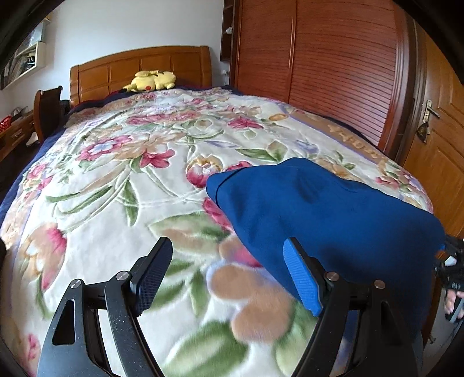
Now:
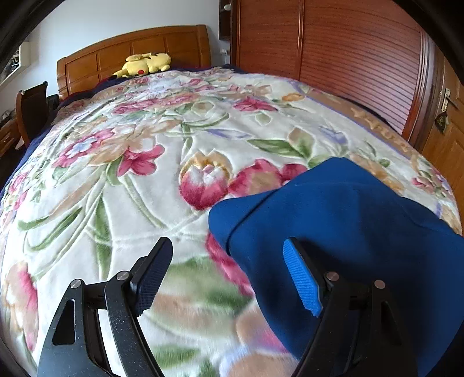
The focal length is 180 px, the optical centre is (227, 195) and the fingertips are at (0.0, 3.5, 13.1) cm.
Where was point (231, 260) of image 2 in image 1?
[219, 212]
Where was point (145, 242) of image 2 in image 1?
[163, 203]
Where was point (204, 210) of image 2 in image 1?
[203, 188]
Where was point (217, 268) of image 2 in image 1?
[209, 216]
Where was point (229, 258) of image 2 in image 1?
[217, 210]
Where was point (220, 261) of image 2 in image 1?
[211, 213]
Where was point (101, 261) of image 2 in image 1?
[130, 215]
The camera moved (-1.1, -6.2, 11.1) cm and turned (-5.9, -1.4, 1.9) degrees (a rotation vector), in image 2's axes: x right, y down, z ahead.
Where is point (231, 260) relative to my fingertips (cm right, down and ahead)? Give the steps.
In image 1: (219, 212)
Lens distortion: small
Without the rotation = (219, 212) rotated by (5.9, 1.4, -1.9) degrees = (224, 194)
Shift in y = 194 − 260 = -66 px
Pixels from centre = 194 − 195 = -1 px
Depth = (focal length × move down − pixels from centre × move ahead) / shift = (180 × (-6.2) − (-1) × 11.1) / (-66) = (-1116 − (-11.1)) / (-66) = -1104.9 / (-66) = 16.7 cm
Right of the camera ≈ 0.5 cm
Down from the camera ≈ 6.4 cm
From the fingertips = (right, down, depth) − fingertips = (0.5, 6.4, 16.7) − (0.0, 3.5, 13.1) = (0.5, 2.9, 3.6) cm
Between the fingers? no
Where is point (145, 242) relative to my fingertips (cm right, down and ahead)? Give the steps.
In image 1: (163, 203)
Lens distortion: large, but it has little effect on this depth
Without the rotation = (163, 203) rotated by (5.9, 1.4, -1.9) degrees = (168, 186)
Shift in y = 186 − 242 = -56 px
Pixels from centre = 186 − 195 = -9 px
Depth = (focal length × move down − pixels from centre × move ahead) / shift = (180 × (-6.2) − (-9) × 11.1) / (-56) = (-1116 − (-99.9)) / (-56) = -1016.1 / (-56) = 18.1 cm
Right of the camera ≈ -9.1 cm
Down from the camera ≈ 5.3 cm
From the fingertips = (right, down, depth) − fingertips = (-9.1, 5.3, 18.1) − (0.0, 3.5, 13.1) = (-9.1, 1.8, 5.0) cm
Between the fingers? no
